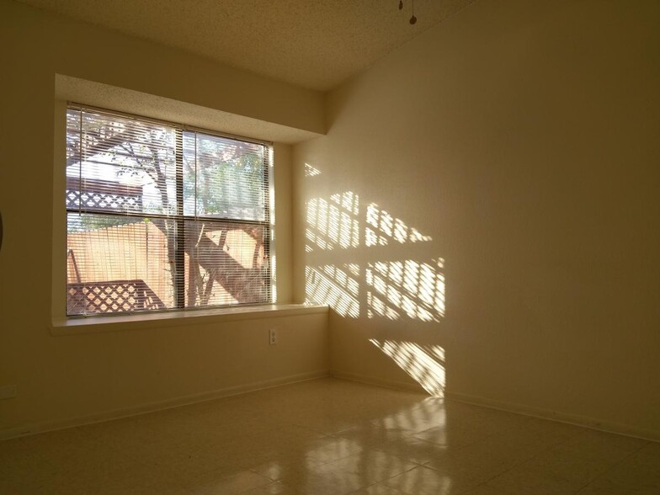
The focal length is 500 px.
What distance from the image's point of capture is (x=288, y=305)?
492 cm

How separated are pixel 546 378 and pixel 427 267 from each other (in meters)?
1.17

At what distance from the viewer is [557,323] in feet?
10.3

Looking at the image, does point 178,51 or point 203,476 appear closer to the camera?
point 203,476

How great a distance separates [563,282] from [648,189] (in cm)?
72

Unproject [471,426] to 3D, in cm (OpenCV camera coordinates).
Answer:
(88, 111, 307)

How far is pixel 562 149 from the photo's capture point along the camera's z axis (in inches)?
124

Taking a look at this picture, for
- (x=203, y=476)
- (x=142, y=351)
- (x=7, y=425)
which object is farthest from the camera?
(x=142, y=351)

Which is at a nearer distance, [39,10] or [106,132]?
[39,10]

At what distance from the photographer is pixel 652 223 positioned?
2.76 m

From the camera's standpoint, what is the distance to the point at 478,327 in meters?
3.56

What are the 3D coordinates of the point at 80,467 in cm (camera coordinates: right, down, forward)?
(-128, 113, 254)

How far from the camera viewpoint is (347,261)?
4574 millimetres

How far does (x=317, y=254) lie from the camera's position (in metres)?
4.90

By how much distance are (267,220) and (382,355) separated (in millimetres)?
1830

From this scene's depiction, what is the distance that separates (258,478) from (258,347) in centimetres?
193

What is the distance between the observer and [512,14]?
11.3ft

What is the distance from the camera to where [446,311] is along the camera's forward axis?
3.76 meters

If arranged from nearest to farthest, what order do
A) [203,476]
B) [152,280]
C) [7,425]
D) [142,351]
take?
[203,476]
[7,425]
[142,351]
[152,280]

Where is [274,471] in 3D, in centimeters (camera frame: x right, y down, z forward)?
(-27, 109, 242)

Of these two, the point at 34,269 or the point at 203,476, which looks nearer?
the point at 203,476

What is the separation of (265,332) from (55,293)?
1650 millimetres

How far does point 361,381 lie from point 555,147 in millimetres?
2506
